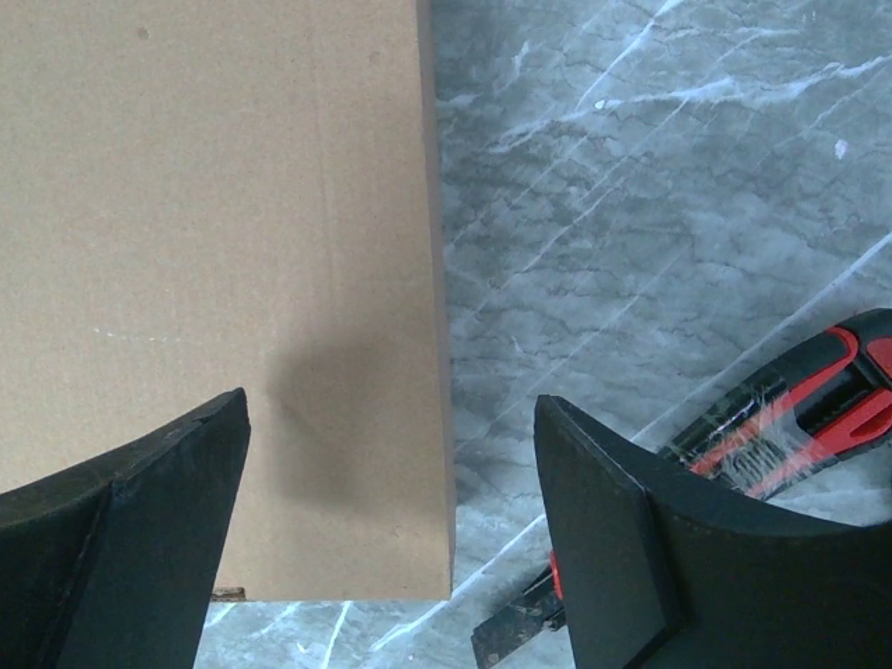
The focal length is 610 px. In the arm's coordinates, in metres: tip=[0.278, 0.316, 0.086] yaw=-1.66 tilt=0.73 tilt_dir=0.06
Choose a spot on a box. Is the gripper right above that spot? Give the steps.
Box: pixel (127, 230)
Going straight down, the gripper lands at: (399, 395)
Error right in the image ≈ -0.072 m
Error up in the image ≈ 0.044 m
Image right, in the arm's axes = (cos(yaw), sin(yaw)) = (cos(-1.66), sin(-1.66)) = (-0.089, -0.996)
Image up, in the arm's axes = (-sin(yaw), cos(yaw)) = (0.996, -0.089)
Move = error right × image right + error up × image up = -0.072 × (-0.089, -0.996) + 0.044 × (0.996, -0.089) = (0.050, 0.068) m
New position = tip + move = (0.278, 0.316) + (0.050, 0.068) = (0.328, 0.384) m
Distance to move = √(0.050² + 0.068²) = 0.084 m
Lined up (within 0.02 m)? 0.084 ≥ 0.02, so no
